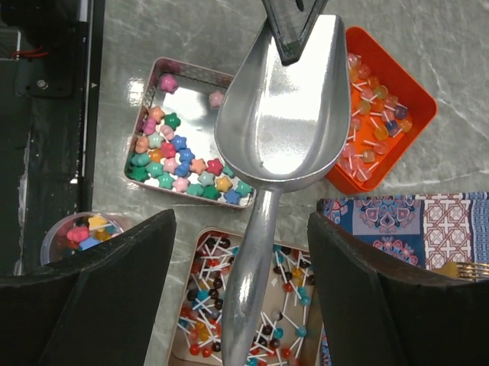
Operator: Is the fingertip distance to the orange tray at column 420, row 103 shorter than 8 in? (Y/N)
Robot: N.
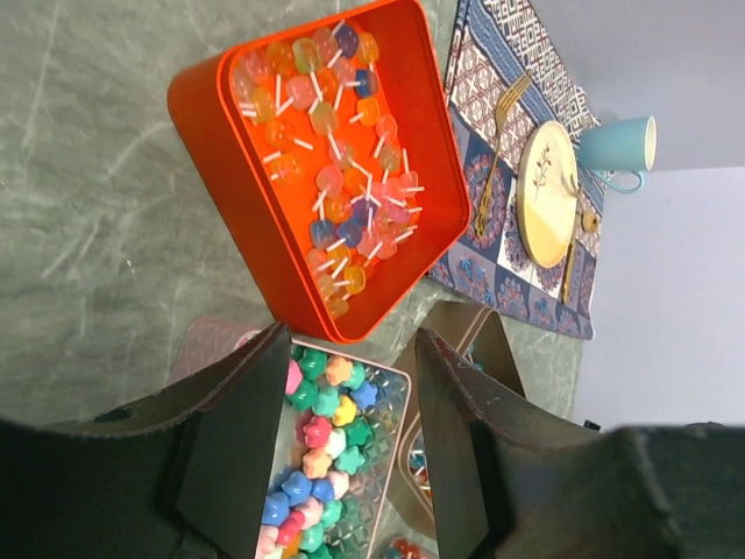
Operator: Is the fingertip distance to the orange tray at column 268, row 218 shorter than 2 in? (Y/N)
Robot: N.
